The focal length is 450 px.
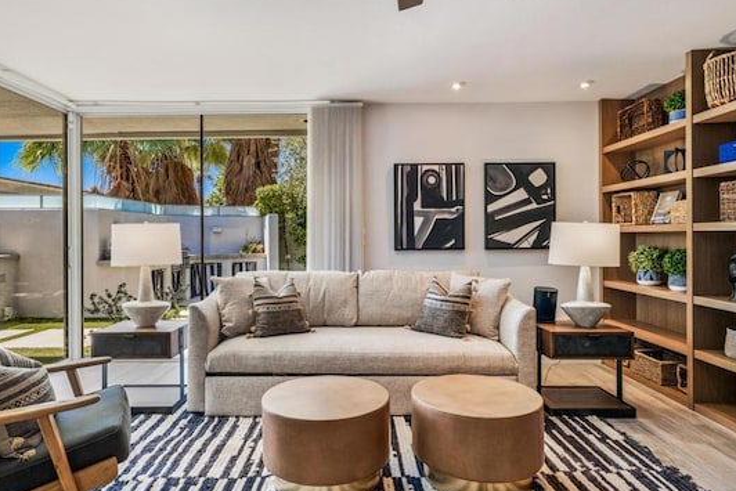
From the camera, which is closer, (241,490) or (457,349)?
(241,490)

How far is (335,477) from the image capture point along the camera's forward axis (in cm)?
200

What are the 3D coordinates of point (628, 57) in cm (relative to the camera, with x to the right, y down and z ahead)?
(188, -136, 335)

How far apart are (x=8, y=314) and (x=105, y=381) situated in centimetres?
145

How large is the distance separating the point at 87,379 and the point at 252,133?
9.06 feet

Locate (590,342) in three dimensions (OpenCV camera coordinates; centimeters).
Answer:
(152, 66, 318)

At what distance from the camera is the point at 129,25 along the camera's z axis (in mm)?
2691

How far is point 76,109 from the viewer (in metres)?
4.31

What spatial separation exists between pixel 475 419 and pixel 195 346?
76.8 inches

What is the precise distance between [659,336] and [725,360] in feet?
2.00

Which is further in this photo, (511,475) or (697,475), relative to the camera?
(697,475)

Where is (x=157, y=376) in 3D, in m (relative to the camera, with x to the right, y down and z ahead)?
(-1.86, 1.15, 3.93)

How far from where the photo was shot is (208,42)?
2.95m

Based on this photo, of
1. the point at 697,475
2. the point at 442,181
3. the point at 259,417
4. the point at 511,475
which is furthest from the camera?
the point at 442,181

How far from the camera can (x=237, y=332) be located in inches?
131

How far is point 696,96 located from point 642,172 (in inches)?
43.5

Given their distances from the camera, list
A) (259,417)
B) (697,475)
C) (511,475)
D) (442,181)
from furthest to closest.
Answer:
(442,181), (259,417), (697,475), (511,475)

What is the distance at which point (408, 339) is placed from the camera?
10.5 ft

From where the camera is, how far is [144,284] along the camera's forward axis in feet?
10.9

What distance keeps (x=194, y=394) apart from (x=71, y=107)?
10.3ft

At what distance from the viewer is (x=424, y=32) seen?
287 centimetres

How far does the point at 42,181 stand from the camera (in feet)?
13.5

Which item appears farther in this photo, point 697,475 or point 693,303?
point 693,303
